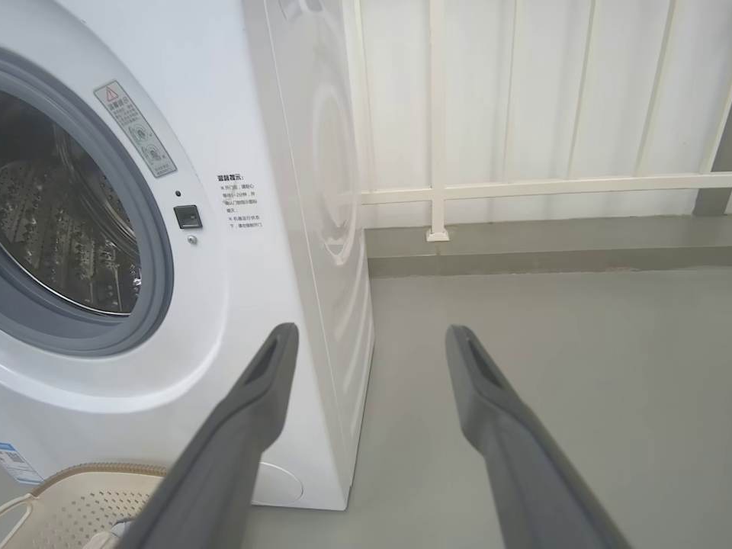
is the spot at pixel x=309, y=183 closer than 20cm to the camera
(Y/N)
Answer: N
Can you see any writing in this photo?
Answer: Yes, there is printed text on the front of the white machine.
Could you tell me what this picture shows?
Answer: A gripper's two grey fingers reach over a grey floor beside a white front-loading washing machine, with a laundry basket in the corner and a pale railing along a white wall.
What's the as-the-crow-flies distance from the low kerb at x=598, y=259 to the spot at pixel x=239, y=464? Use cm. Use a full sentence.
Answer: distance from the low kerb at x=598, y=259 to the spot at pixel x=239, y=464 is roughly 123.6cm
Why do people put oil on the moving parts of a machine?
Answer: Oil reduces friction, so the parts move smoothly and wear out more slowly.
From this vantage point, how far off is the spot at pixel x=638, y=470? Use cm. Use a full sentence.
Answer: In camera coordinates, the spot at pixel x=638, y=470 has a depth of 55.0cm.
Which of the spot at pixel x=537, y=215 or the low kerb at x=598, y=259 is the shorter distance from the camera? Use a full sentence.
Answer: Measured from the camera, the closer of the spot at pixel x=537, y=215 and the low kerb at x=598, y=259 is the low kerb at x=598, y=259.
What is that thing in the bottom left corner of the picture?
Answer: It is a cream-coloured basket with small holes in its side.
